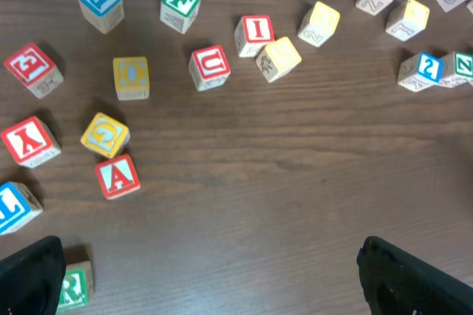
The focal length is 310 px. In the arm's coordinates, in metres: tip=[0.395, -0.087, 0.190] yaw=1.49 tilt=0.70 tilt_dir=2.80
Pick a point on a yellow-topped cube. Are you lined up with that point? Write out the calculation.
Yellow-topped cube: at (106, 139)
Where the gripper would land if it went straight down: (162, 226)
Gap right in the image ≈ -0.052 m
Gap up in the image ≈ 0.072 m
Image right, in the arm's axes = (cos(yaw), sin(yaw)) = (cos(1.49), sin(1.49)) = (0.081, 0.997)
Image up, in the arm's axes = (-sin(yaw), cos(yaw)) = (-0.997, 0.081)
Move = gap right * image right + gap up * image up = -0.052 * (0.081, 0.997) + 0.072 * (-0.997, 0.081) = (-0.076, -0.046) m
Goal = tip + move = (0.395, -0.087) + (-0.076, -0.046) = (0.319, -0.133) m
Length of the move = sqrt((-0.076)^2 + (-0.046)^2) = 0.089 m
Lined up (within 0.02 m)? 0.089 >= 0.02, so no
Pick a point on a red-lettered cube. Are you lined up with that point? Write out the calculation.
Red-lettered cube: at (30, 65)
Where the gripper would land if it went straight down: (162, 226)
Gap right in the image ≈ -0.117 m
Gap up in the image ≈ 0.131 m
Image right, in the arm's axes = (cos(yaw), sin(yaw)) = (cos(1.49), sin(1.49)) = (0.081, 0.997)
Image up, in the arm's axes = (-sin(yaw), cos(yaw)) = (-0.997, 0.081)
Move = gap right * image right + gap up * image up = -0.117 * (0.081, 0.997) + 0.131 * (-0.997, 0.081) = (-0.140, -0.106) m
Goal = tip + move = (0.395, -0.087) + (-0.140, -0.106) = (0.255, -0.193) m
Length of the move = sqrt((-0.140)^2 + (-0.106)^2) = 0.176 m
Lined up (within 0.02 m)? 0.176 >= 0.02, so no
